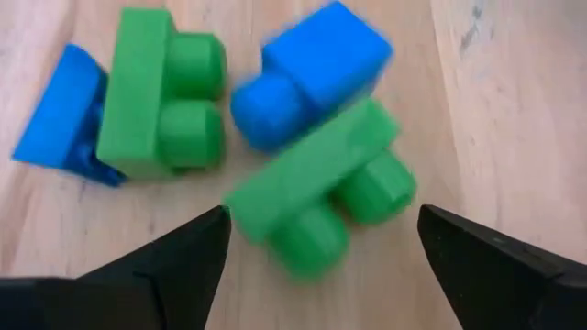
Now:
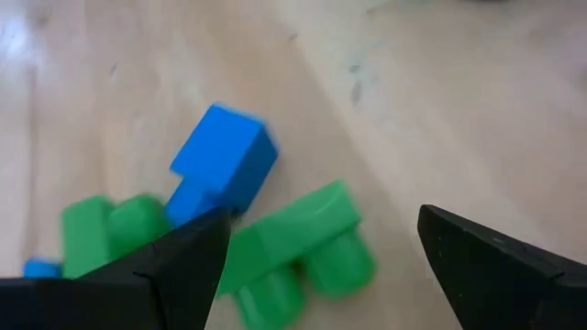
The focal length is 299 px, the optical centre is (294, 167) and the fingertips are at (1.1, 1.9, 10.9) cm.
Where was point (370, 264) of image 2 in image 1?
[411, 181]
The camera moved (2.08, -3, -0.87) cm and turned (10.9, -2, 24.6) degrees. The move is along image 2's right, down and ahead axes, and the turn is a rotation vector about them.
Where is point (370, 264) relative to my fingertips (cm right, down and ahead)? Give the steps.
In image 1: (411, 181)
Lens distortion: small
Corrected for the turn = (411, 181) rotated by (-10.9, 2, -24.6) degrees = (432, 184)
Disparity in y = 184 − 264 = -80 px
Pixels from centre = 184 − 167 = 17 px
Depth = (focal length × move down − pixels from centre × move ahead) ÷ disparity = (299 × (-3) − 17 × (-0.87)) ÷ (-80) = (-897 − (-14.79)) ÷ (-80) = -882.21 ÷ (-80) = 11.0 cm
Right of the camera = (x − centre x) × depth ÷ focal length = (370 − 294) × 11.0 ÷ 299 = 2.8 cm
Down from the camera = (y − centre y) × depth ÷ focal length = (264 − 167) × 11.0 ÷ 299 = 3.6 cm
From the fingertips = (right, down, depth) − fingertips = (2.8, 3.6, 11.0) − (1.1, 1.9, 10.9) = (1.7, 1.7, 0.1) cm
Would the fingertips close on that exact spot? maybe
